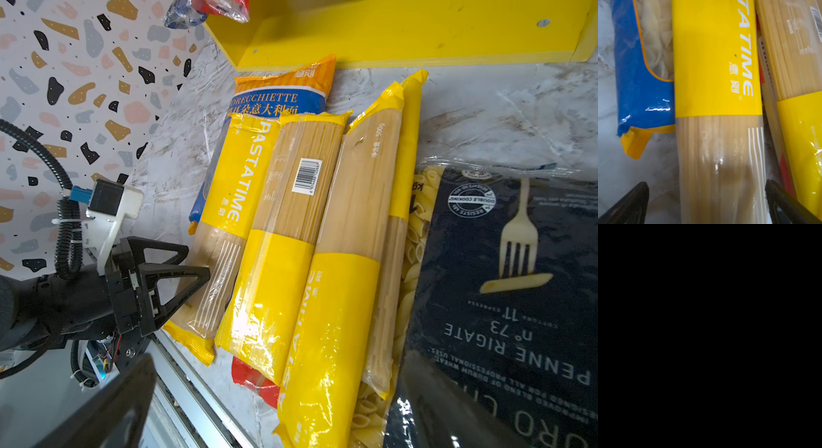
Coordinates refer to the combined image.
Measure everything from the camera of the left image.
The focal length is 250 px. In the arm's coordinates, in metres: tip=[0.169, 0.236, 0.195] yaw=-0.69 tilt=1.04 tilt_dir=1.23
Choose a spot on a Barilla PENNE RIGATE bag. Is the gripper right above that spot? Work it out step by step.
Barilla PENNE RIGATE bag: at (508, 271)
Spot straight below the gripper: (352, 362)
Gap right in the picture ≈ 0.108 m
Gap up in the picture ≈ 0.050 m
Picture right, in the arm's axes = (cos(yaw), sin(yaw)) = (cos(-0.69), sin(-0.69)) = (0.771, -0.637)
Picture up, in the arm's axes = (-sin(yaw), cos(yaw)) = (0.637, 0.771)
Move = gap right · picture right + gap up · picture up = 0.108 · (0.771, -0.637) + 0.050 · (0.637, 0.771) = (0.115, -0.030) m
Target = tip + move = (0.169, 0.236) + (0.115, -0.030) = (0.284, 0.206) m
Distance to move = √(0.115² + (-0.030)²) = 0.119 m
Lined up (within 0.02 m)? 0.119 ≥ 0.02, so no
